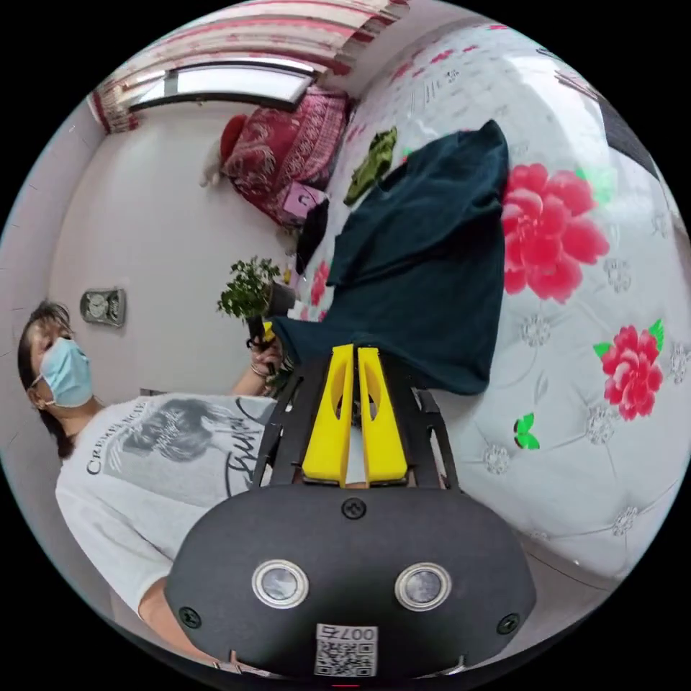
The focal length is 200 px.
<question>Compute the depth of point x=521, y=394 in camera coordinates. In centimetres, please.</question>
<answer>15.3 centimetres</answer>
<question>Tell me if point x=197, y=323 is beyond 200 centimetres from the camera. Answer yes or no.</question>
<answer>no</answer>
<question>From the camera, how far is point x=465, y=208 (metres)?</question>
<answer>0.219 metres</answer>
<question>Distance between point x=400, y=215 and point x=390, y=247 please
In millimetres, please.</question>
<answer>78 millimetres</answer>
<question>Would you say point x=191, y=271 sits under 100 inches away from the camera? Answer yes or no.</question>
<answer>yes</answer>
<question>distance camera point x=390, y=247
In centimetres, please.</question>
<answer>38.9 centimetres</answer>
